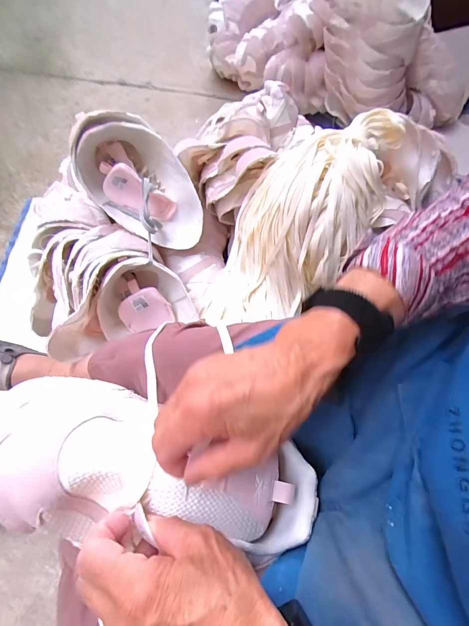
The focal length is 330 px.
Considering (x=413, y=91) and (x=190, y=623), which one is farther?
(x=413, y=91)

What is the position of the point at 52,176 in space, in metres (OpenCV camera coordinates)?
(-0.526, -0.393, 0.960)

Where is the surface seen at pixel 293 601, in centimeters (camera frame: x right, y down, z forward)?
(4.1, 20.0, 23.0)

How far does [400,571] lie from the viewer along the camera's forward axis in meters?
0.246

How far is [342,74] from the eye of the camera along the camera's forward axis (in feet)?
2.778

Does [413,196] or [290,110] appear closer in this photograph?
[413,196]

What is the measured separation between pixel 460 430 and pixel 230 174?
0.526m

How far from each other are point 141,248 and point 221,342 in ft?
1.120

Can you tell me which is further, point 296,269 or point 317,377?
point 296,269

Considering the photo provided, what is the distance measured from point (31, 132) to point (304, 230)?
3.236 feet

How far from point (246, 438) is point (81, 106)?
1.292 meters

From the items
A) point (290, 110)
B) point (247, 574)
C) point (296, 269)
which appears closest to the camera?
point (247, 574)

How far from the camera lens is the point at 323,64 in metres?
0.897

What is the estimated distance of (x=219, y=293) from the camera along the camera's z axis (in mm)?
612

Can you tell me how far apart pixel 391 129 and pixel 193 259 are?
0.381 metres

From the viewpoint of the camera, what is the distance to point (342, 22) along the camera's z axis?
786 mm

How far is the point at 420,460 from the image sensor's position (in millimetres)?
265

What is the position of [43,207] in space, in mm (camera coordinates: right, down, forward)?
(-429, -237, 746)

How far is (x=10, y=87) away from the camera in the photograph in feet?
3.430

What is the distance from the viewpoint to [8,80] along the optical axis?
41.69 inches

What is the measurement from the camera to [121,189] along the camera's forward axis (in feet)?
1.976

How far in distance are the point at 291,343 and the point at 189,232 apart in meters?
0.450

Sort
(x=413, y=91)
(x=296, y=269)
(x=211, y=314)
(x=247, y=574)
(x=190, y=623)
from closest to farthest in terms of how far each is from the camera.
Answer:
(x=190, y=623)
(x=247, y=574)
(x=296, y=269)
(x=211, y=314)
(x=413, y=91)
